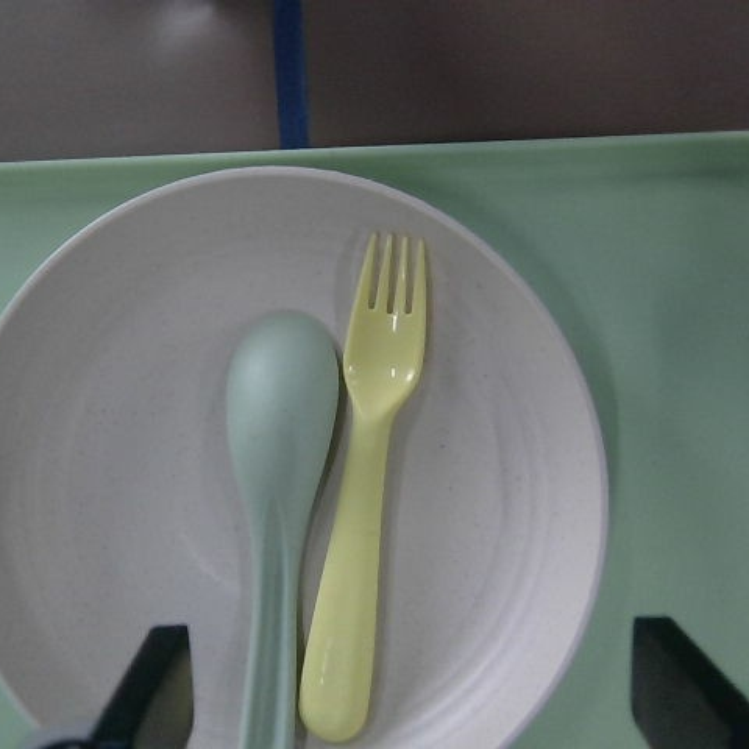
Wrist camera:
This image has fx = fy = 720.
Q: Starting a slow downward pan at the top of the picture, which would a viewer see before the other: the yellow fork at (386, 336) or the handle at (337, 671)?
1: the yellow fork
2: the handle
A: 1
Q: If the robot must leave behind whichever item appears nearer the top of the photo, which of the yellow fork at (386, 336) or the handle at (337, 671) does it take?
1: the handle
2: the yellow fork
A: 1
